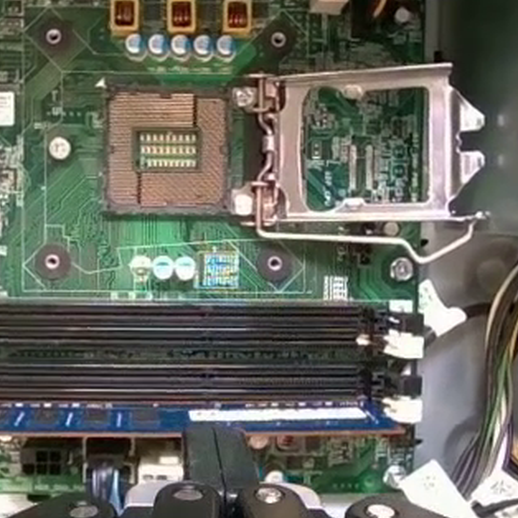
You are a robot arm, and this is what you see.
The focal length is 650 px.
the depth at the ram, in m?
Answer:
Approximately 0.202 m.
is the empty processor socket thinner than 0.02 m across
True or false?
Answer:
false
Along the viewing direction, how far away is the empty processor socket, in m?
Answer:
It's roughly 0.219 m from the lens.
Could you tell me how far apart the empty processor socket at (169,152) and the ram at (169,416) really are, in m?
Answer:
I'd say 0.086 m.
